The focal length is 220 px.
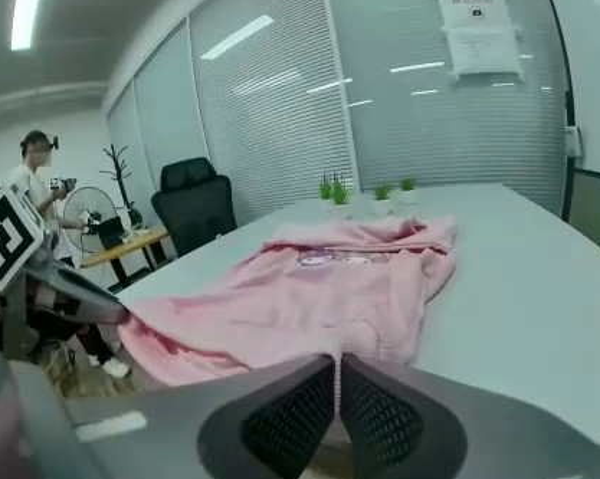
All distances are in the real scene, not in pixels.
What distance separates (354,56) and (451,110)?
0.533 m

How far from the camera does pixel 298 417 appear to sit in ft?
0.239

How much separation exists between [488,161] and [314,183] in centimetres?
91.6

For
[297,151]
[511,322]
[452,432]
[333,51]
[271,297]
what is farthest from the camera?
[297,151]

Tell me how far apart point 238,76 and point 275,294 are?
1.511 m

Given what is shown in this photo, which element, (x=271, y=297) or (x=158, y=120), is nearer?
(x=271, y=297)

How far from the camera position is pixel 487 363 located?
0.393 feet

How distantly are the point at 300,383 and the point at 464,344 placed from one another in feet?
0.536

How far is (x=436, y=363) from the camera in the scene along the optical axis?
0.463 feet

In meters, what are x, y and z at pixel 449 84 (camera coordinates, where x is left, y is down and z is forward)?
(-0.630, -0.713, 0.715)

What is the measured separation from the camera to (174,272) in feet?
1.792

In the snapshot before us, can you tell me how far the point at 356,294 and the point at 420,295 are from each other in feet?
0.256

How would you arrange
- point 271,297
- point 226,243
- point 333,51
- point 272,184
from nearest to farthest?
point 271,297 → point 226,243 → point 333,51 → point 272,184

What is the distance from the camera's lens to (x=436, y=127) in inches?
32.25

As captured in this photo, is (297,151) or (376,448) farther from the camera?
(297,151)

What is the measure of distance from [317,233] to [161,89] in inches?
88.03

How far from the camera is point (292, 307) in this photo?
0.881ft

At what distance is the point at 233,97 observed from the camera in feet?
4.318

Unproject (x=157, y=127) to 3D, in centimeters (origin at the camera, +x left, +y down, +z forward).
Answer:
(140.1, -107.4, 187.0)

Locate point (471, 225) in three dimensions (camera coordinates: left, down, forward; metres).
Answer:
(-0.356, -0.035, 0.372)

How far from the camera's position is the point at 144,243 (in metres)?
1.328

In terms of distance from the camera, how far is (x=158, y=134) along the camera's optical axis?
6.198 ft

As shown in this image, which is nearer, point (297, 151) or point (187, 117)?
point (297, 151)
